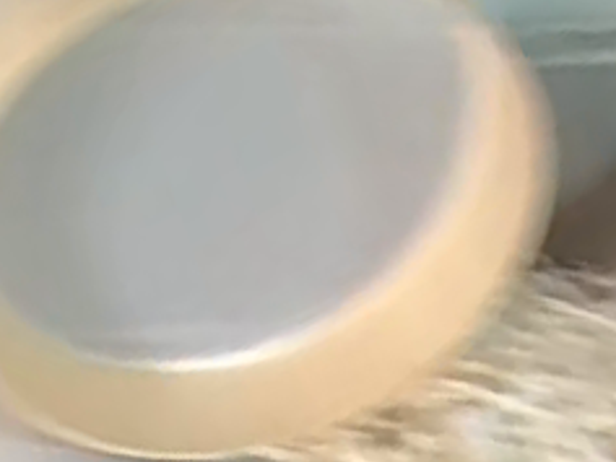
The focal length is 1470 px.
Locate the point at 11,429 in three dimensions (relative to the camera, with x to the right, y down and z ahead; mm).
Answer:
(-156, 105, 764)

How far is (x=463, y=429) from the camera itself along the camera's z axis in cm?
82.0

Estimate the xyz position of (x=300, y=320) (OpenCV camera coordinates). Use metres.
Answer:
(-0.004, 0.050, 0.815)

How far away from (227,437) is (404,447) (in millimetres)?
99

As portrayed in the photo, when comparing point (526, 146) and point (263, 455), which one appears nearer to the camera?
point (526, 146)

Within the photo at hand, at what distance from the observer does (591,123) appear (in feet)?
3.100

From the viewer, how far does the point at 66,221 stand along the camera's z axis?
2.460 feet

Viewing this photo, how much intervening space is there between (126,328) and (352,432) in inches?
5.53

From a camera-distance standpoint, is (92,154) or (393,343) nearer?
(92,154)

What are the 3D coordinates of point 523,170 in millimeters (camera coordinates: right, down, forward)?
(108, -30, 756)

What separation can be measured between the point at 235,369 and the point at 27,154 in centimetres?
18.2

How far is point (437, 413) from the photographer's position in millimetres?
831

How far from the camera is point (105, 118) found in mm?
723

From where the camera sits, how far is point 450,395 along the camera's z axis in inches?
32.85

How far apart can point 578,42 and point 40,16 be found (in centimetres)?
31.5

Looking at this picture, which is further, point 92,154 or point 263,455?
point 263,455

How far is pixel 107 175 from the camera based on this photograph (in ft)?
2.444

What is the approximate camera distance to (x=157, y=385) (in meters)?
0.812

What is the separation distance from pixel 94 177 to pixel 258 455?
19.1cm

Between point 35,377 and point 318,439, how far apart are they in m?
0.165

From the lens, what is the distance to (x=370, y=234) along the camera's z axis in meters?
0.807
